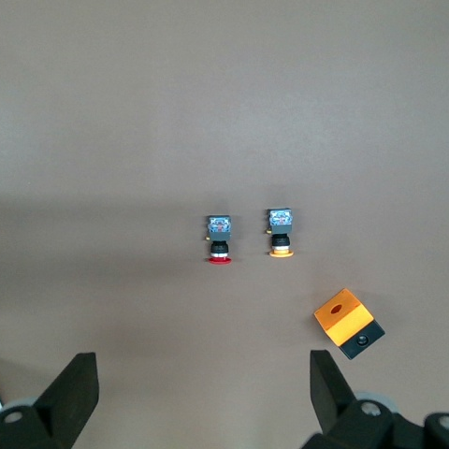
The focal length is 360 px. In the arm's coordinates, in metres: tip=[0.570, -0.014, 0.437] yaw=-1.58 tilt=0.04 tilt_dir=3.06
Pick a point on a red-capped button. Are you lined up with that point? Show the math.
Red-capped button: pixel (221, 238)
Where the gripper would land: (219, 224)
Offset right in the picture ~ 0.003 m
Offset up in the picture ~ -0.023 m
Picture right, in the arm's axes = (cos(yaw), sin(yaw)) = (cos(-1.58), sin(-1.58)) = (-0.009, -1.000)
Picture up, in the arm's axes = (-sin(yaw), cos(yaw)) = (1.000, -0.009)
Move = offset right * picture right + offset up * picture up = 0.003 * (-0.009, -1.000) + (-0.023) * (1.000, -0.009) = (-0.023, -0.003) m
Goal = tip + move = (0.570, -0.014) + (-0.023, -0.003) = (0.547, -0.017) m
Length of the move = sqrt((-0.023)**2 + (-0.003)**2) = 0.023 m
Lined up (within 0.02 m)? 0.023 >= 0.02, so no
